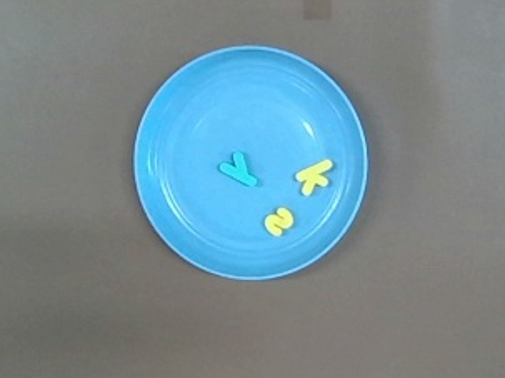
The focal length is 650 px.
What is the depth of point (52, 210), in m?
0.582
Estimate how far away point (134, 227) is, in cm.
58.2
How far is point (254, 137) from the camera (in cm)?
56.1
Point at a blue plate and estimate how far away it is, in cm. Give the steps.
Location: (252, 157)
Opposite edges: (134, 163), (367, 163)
Span in the image = 367 - 134 = 233 px
Real span: about 19.8 cm
Depth = focal length * real span / span in the image = 650 * 19.8 / 233 = 55.2 cm
